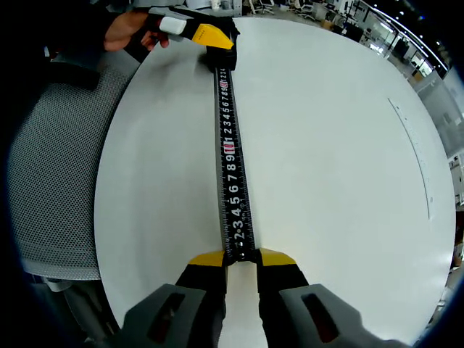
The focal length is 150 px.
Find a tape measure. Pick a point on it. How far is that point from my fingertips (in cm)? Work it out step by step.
Where the fingertips would meet: at (242, 248), depth ~ 12.5 cm
Tape measure: at (234, 201), depth ~ 12.5 cm
Forward = object depth - fingertip depth = 12.5 - 12.5 = 0.0 cm
Right of the fingertips ~ -0.7 cm
Down from the fingertips ~ -4.3 cm
Total distance = sqrt(forward**2 + right**2 + down**2) = sqrt(0.0**2 + (-0.7)**2 + (-4.3)**2) = 4.4 cm
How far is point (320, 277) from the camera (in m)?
0.114
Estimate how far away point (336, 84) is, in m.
0.191
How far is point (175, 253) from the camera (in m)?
0.125
